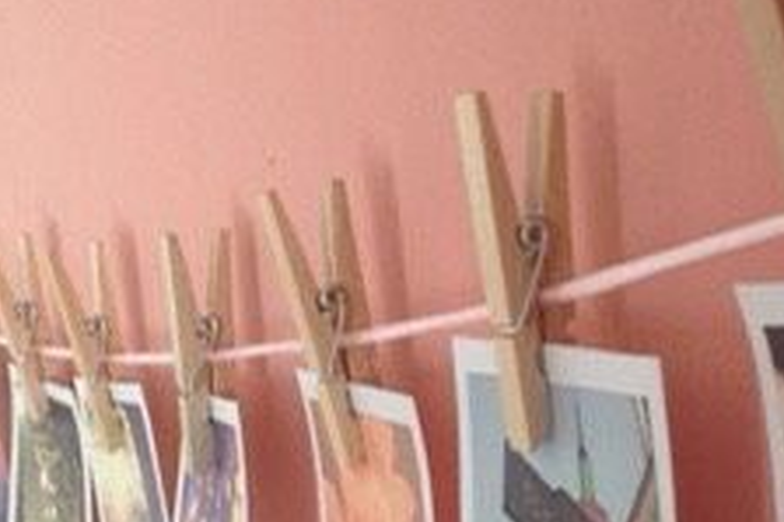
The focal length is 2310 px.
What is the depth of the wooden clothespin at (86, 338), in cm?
90.2
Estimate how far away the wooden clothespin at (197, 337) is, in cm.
78.3
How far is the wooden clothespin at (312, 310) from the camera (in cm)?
66.1
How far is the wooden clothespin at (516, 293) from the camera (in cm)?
53.1
